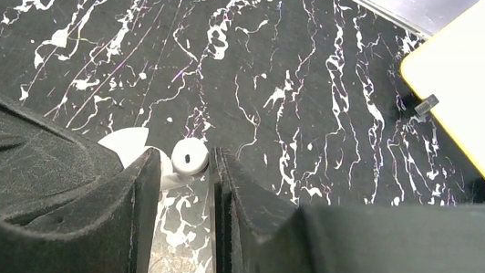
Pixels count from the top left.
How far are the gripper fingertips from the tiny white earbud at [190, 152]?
5 millimetres

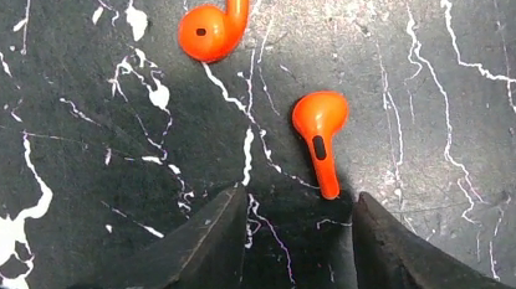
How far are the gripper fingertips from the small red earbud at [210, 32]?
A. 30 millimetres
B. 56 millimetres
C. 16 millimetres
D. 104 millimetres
B

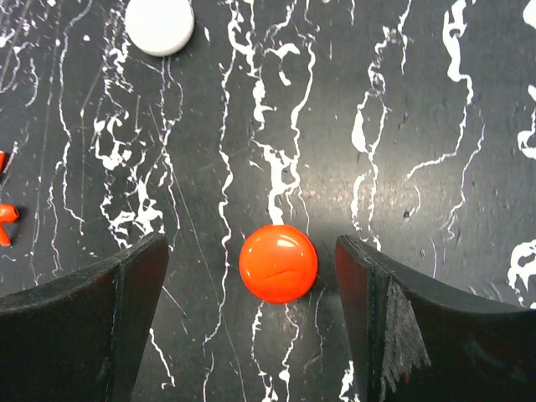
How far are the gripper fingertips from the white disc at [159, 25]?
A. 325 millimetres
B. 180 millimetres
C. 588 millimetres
B

